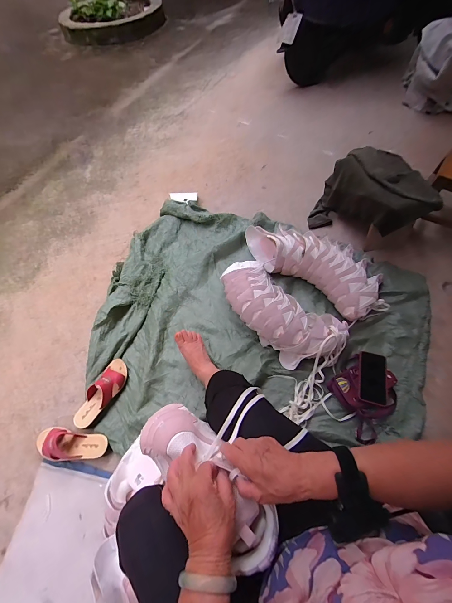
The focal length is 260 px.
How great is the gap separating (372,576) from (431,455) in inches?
5.52

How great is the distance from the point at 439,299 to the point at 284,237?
0.618 m

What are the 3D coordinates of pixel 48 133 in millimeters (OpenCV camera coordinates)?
(-1262, -1191, 1877)

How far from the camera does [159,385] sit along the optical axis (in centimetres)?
88.8

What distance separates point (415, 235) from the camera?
116.2 cm

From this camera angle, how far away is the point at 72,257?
125.0 cm

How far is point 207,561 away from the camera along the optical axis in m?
0.299

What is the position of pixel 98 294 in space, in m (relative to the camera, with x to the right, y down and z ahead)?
(-0.538, -0.028, 1.118)

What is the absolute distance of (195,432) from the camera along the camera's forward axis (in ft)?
1.487

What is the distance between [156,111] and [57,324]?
173.6 cm

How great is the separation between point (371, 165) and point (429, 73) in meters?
1.108

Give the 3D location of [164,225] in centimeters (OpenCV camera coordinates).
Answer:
(-29.3, -36.2, 125.9)

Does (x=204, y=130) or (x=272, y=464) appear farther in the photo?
(x=204, y=130)

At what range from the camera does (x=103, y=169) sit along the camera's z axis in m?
1.606

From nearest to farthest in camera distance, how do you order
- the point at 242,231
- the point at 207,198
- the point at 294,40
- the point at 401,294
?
1. the point at 401,294
2. the point at 242,231
3. the point at 207,198
4. the point at 294,40

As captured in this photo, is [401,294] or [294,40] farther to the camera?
[294,40]

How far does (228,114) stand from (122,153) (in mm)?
791

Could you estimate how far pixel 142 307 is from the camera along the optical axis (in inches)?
41.10

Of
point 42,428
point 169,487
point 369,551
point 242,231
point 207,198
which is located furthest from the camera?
point 207,198

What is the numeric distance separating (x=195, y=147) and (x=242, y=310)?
1281 mm

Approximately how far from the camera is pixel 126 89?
2086 millimetres

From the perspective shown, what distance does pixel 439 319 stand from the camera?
0.933 meters

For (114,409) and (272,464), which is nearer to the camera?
(272,464)
